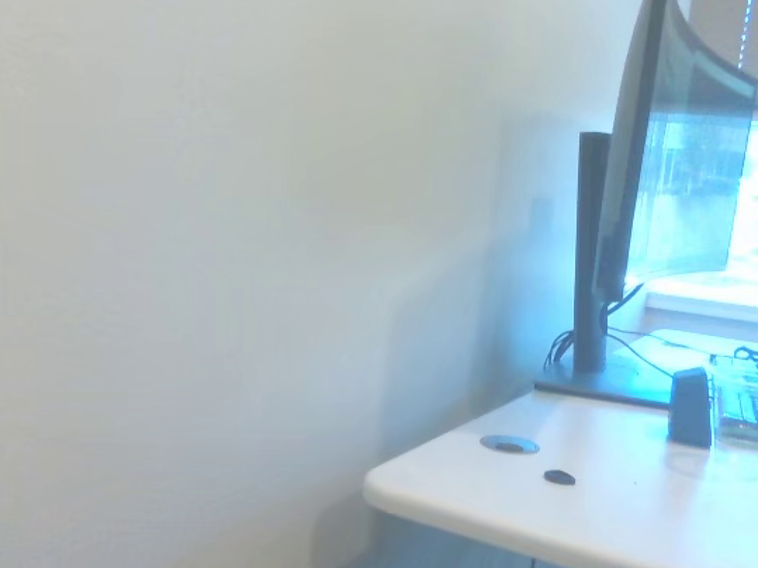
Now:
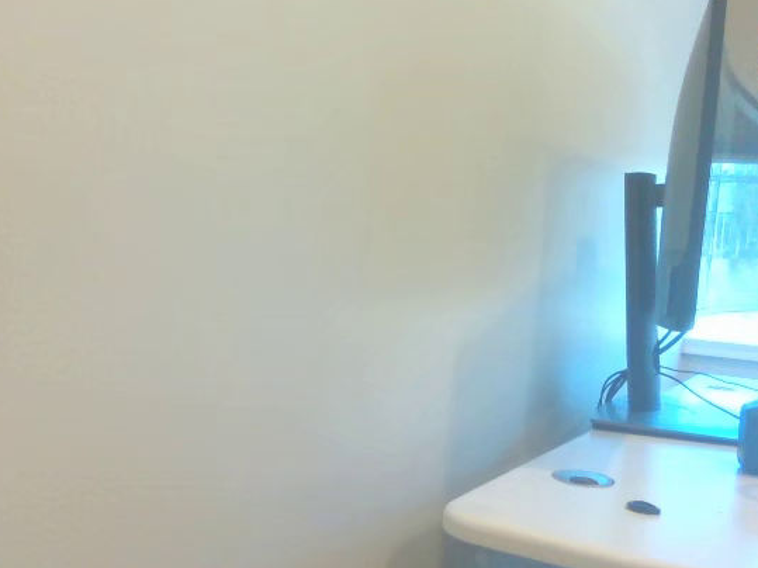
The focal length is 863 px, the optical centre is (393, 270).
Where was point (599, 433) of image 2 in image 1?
[540, 394]
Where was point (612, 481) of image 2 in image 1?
[537, 448]
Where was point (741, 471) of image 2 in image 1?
[670, 439]
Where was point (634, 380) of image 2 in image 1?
[580, 341]
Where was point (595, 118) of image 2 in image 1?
[555, 75]
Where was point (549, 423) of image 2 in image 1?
[495, 381]
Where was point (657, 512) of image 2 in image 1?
[572, 482]
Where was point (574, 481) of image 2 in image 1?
[499, 447]
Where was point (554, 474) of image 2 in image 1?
[482, 440]
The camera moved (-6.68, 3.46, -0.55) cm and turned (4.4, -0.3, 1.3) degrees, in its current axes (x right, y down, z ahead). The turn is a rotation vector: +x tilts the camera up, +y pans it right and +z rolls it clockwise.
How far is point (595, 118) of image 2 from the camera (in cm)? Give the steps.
Match in image 1: (555, 75)
Lens distortion: small
With the camera's turn undone = (555, 75) rotated by (-4.4, 0.3, -1.3) degrees = (554, 140)
Parallax in x = 554 - 595 = -41 px
Pixels from centre = 554 - 393 = 161 px
Depth = (focal length * move right - pixels from centre * move ahead) / parallax = (863 * (-6.68) - 161 * (-0.55)) / (-41) = (-5764.84 - (-88.55)) / (-41) = -5676.29 / (-41) = 138.4 cm
